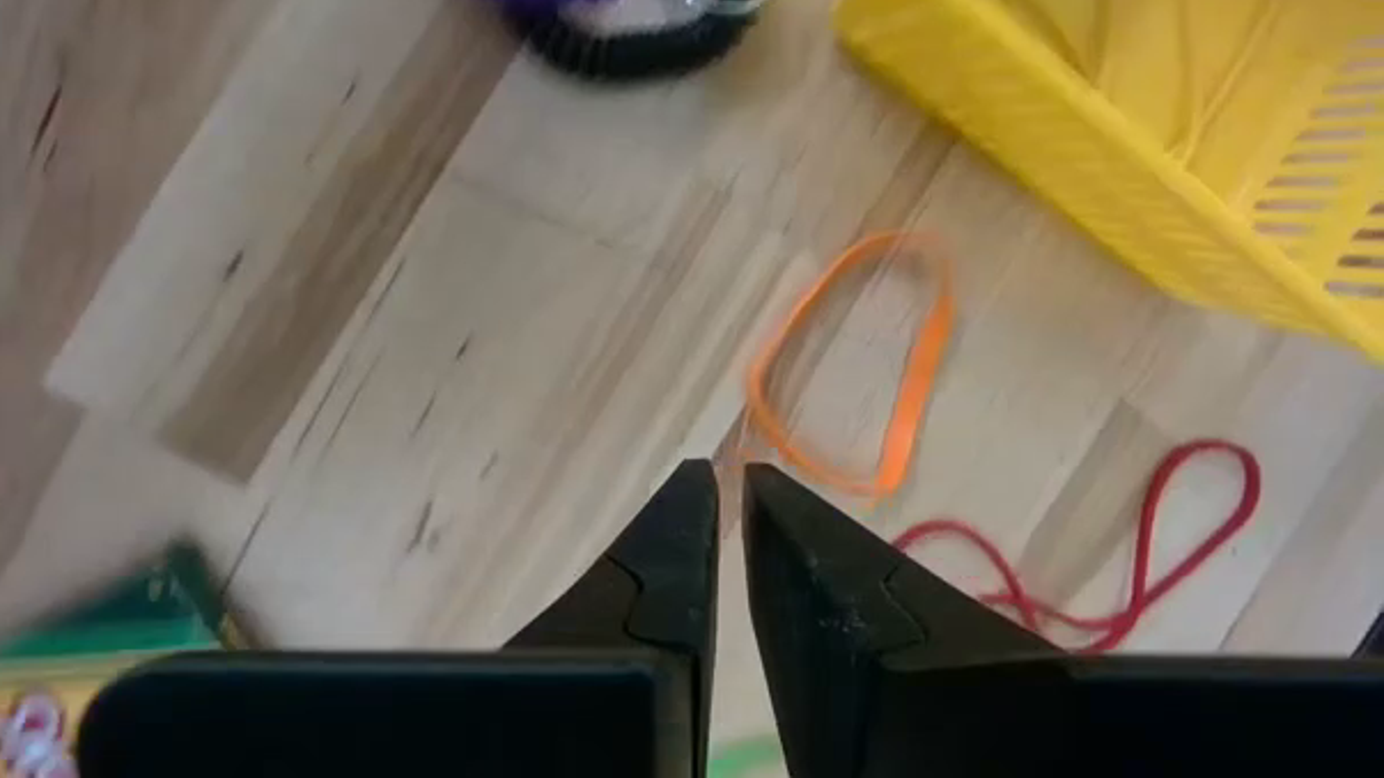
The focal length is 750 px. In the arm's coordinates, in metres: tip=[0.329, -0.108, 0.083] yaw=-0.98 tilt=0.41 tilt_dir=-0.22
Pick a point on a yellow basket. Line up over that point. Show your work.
Yellow basket: pixel (1157, 76)
Where the gripper would land: (610, 433)
Offset right in the picture ≈ 0.140 m
Offset up in the picture ≈ 0.089 m
Picture right, in the arm's axes = (cos(yaw), sin(yaw)) = (cos(-0.98), sin(-0.98)) = (0.557, -0.830)
Picture up, in the arm's axes = (-sin(yaw), cos(yaw)) = (0.830, 0.557)
Move = offset right * picture right + offset up * picture up = 0.140 * (0.557, -0.830) + 0.089 * (0.830, 0.557) = (0.152, -0.067) m
Goal = tip + move = (0.329, -0.108) + (0.152, -0.067) = (0.481, -0.175) m
Length of the move = sqrt(0.152^2 + (-0.067)^2) = 0.166 m
Lined up before moving (within 0.02 m)? 0.166 >= 0.02, so no
